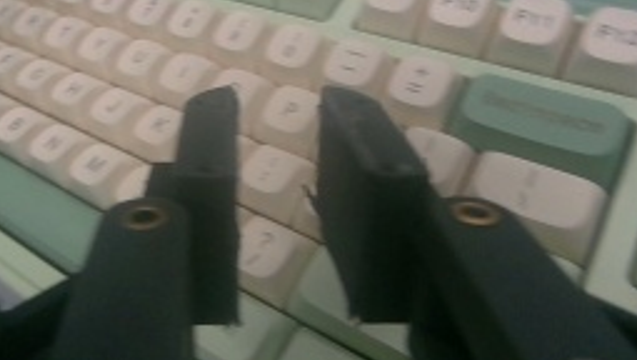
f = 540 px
### Would you say pixel 98,206 lies more than 20 cm from where the camera is? Write 1 for yes and 0 for no.
0

### Which is closer: pixel 251,28, pixel 288,296? Tell me briefly.
Pixel 251,28 and pixel 288,296 differ in depth, and the closer of them is pixel 288,296.

### camera to pixel 400,171 distance pls
Give it in cm. Tell me briefly.
Looking through the camera, pixel 400,171 is about 8.0 cm away.

### please estimate depth for pixel 128,128
Give it in cm. Tell me briefly.
From where the picture was taken, pixel 128,128 is about 15.2 cm away.

### How far back from the lens is pixel 38,226? Give it in cm. Tell me briefly.
Seen from the camera, pixel 38,226 lies at a depth of 14.0 cm.

### What distance separates pixel 443,328 from pixel 288,296? Give it in cm. Tell me briefly.
In the real scene, pixel 443,328 and pixel 288,296 are separated by 5.4 cm, point to point.

